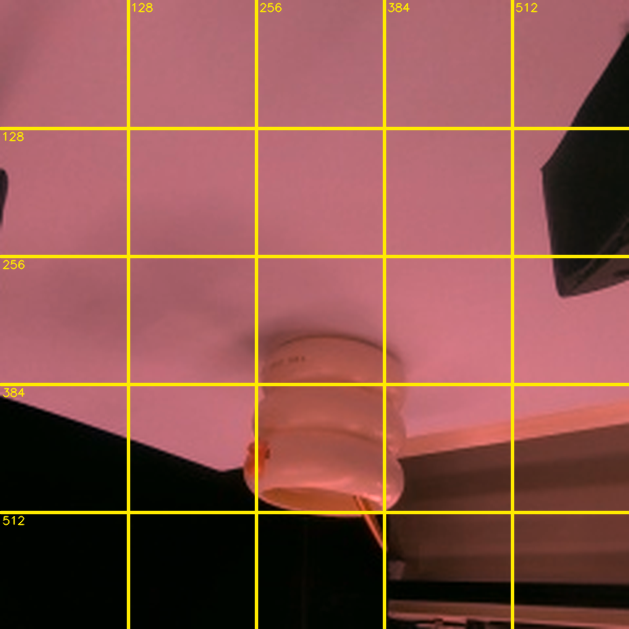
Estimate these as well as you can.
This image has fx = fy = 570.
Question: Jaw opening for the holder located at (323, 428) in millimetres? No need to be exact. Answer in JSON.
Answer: {"answer_mm": 97}

